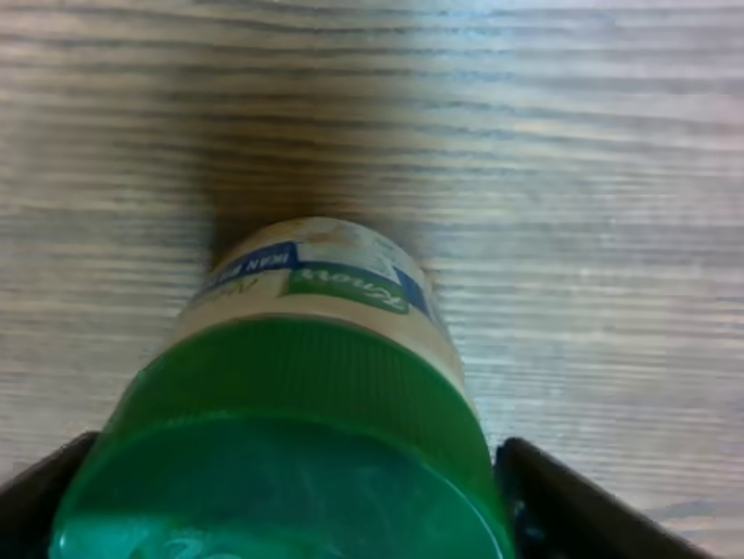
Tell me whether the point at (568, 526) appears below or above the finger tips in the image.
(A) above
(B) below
B
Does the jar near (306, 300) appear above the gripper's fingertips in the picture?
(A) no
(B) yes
B
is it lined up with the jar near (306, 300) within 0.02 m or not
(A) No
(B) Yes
A
